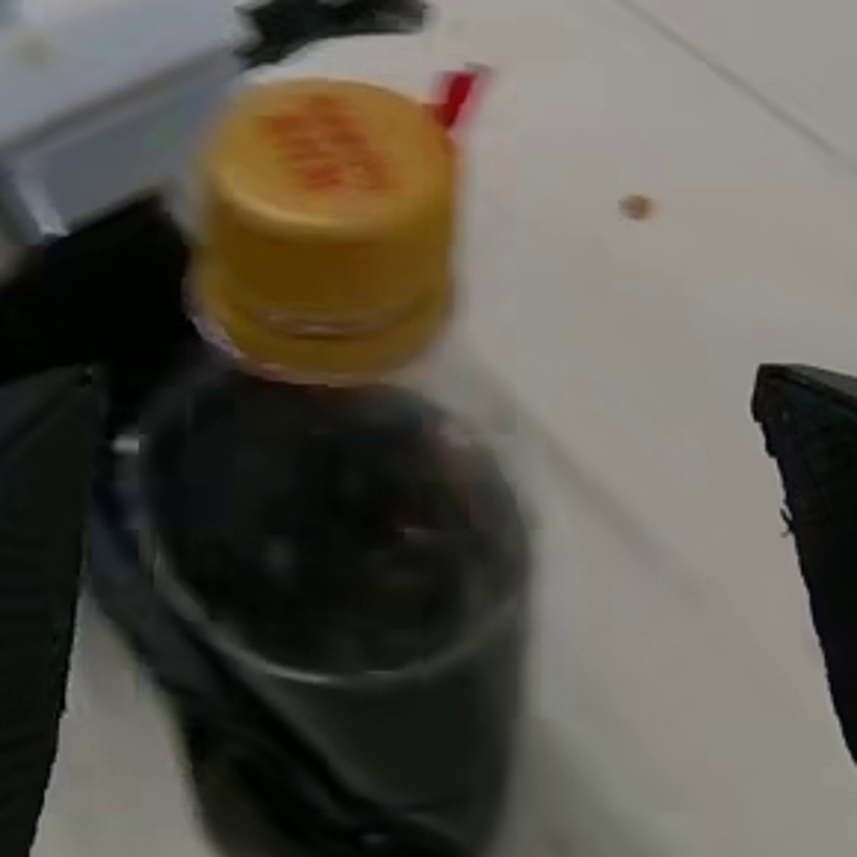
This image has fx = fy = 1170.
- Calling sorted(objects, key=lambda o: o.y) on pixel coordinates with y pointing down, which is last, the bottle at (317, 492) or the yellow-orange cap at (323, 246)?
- The bottle
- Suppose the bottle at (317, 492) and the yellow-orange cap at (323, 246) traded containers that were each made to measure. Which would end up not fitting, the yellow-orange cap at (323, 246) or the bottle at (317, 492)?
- The bottle
